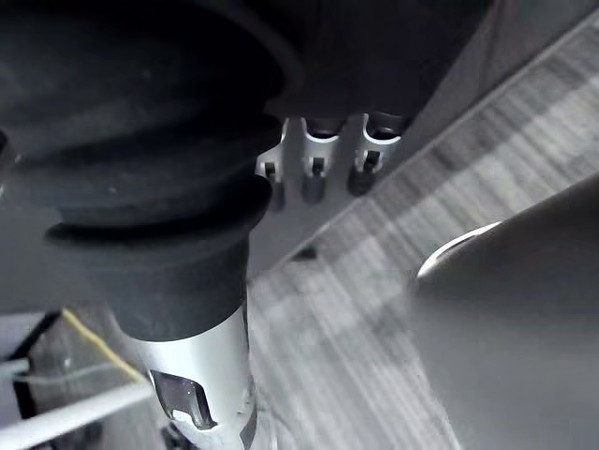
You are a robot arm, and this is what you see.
Q: Find the distance between point (265, 203) and the camera.
A: about 6.6 cm
Q: Please tell me the depth of point (415, 224) as seen from the camera.
A: about 59.6 cm
Q: What margin of depth does point (37, 363) have over point (220, 371)?
A: about 99.5 cm
Q: In this photo, does point (402, 352) lie less than 100 cm from the point the shot was taken from?
A: yep
Q: How far back from the lens is point (529, 154)?
A: about 52.4 cm
Q: How far does the camera sit from point (434, 184)?
A: about 58.4 cm
Q: Report the point-to-point distance between point (434, 184) and point (529, 154).
A: about 16.4 cm
Q: Length of the straight line joining point (402, 352) and point (415, 224)?
A: about 26.7 cm
